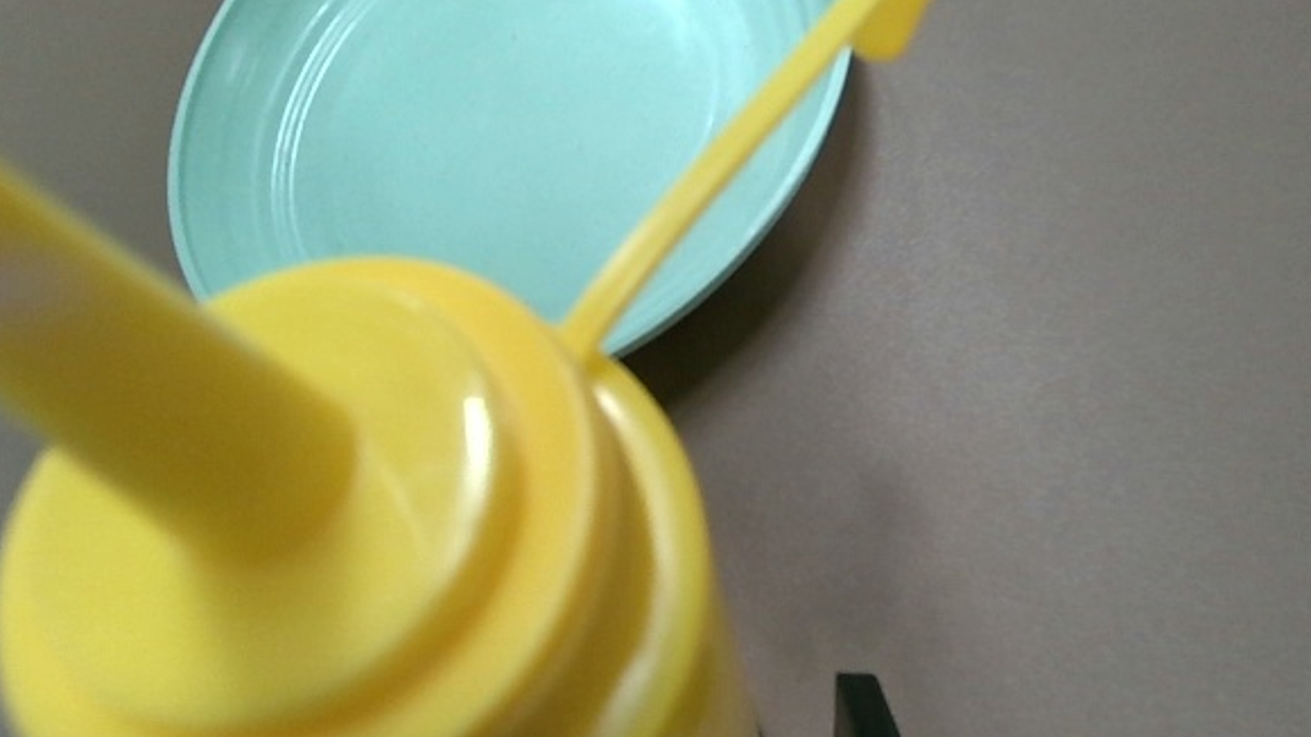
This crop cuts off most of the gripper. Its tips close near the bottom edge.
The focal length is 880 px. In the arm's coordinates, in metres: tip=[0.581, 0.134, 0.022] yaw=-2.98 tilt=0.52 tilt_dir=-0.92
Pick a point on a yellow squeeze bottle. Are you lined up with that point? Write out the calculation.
Yellow squeeze bottle: pixel (360, 620)
Going straight down, the gripper lands at: (658, 711)
Error right in the image ≈ 0.016 m (measured in the arm's xy plane; from this camera angle, the point appears left of the landing spot)
Error up in the image ≈ 0.007 m
Image right, in the arm's axes = (cos(yaw), sin(yaw)) = (cos(-2.98), sin(-2.98)) = (-0.987, -0.161)
Image up, in the arm's axes = (-sin(yaw), cos(yaw)) = (0.161, -0.987)
Move = error right × image right + error up × image up = 0.016 × (-0.987, -0.161) + 0.007 × (0.161, -0.987) = (-0.015, -0.009) m
Target = tip + move = (0.581, 0.134) + (-0.015, -0.009) = (0.566, 0.125) m
Distance to move = √((-0.015)² + (-0.009)²) = 0.017 m
Lined up (within 0.02 m)? 0.017 < 0.02, so yes
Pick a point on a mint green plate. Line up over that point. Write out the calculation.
Mint green plate: pixel (475, 55)
Going straight down, the gripper lands at: (658, 711)
Error right in the image ≈ -0.067 m
Error up in the image ≈ 0.186 m
Image right, in the arm's axes = (cos(yaw), sin(yaw)) = (cos(-2.98), sin(-2.98)) = (-0.987, -0.161)
Image up, in the arm's axes = (-sin(yaw), cos(yaw)) = (0.161, -0.987)
Move = error right × image right + error up × image up = -0.067 × (-0.987, -0.161) + 0.186 × (0.161, -0.987) = (0.096, -0.173) m
Target = tip + move = (0.581, 0.134) + (0.096, -0.173) = (0.677, -0.039) m
Distance to move = √(0.096² + (-0.173)²) = 0.198 m
Already lined up (within 0.02 m)? 0.198 ≥ 0.02, so no
